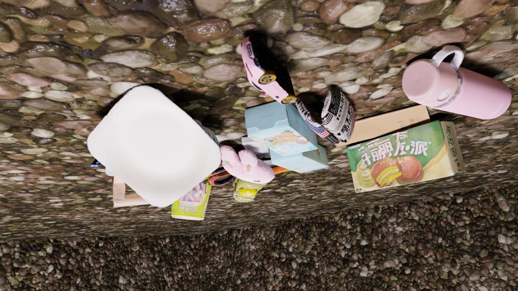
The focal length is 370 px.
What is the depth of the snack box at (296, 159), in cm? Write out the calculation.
Edge pixels: (271, 162), (327, 156)
Actual size ≈ 12.7 cm
Apparent size = sqrt((327 - 271)^2 + (162 - 156)^2) = 56 px
Depth = focal length * actual size / apparent size = 370 * 12.7 / 56 = 83.9 cm
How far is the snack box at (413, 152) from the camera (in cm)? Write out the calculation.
Edge pixels: (350, 169), (458, 144)
Actual size ≈ 24.6 cm
Apparent size = sqrt((458 - 350)^2 + (169 - 144)^2) = 111 px
Depth = focal length * actual size / apparent size = 370 * 24.6 / 111 = 82.0 cm
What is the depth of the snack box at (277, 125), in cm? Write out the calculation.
Edge pixels: (247, 132), (314, 132)
Actual size ≈ 12.0 cm
Apparent size = 314 - 247 = 67 px
Depth = focal length * actual size / apparent size = 370 * 12.0 / 67 = 66.3 cm
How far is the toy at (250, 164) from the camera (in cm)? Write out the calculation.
Edge pixels: (221, 160), (273, 171)
Actual size ≈ 11.5 cm
Apparent size = sqrt((273 - 221)^2 + (171 - 160)^2) = 53 px
Depth = focal length * actual size / apparent size = 370 * 11.5 / 53 = 80.3 cm
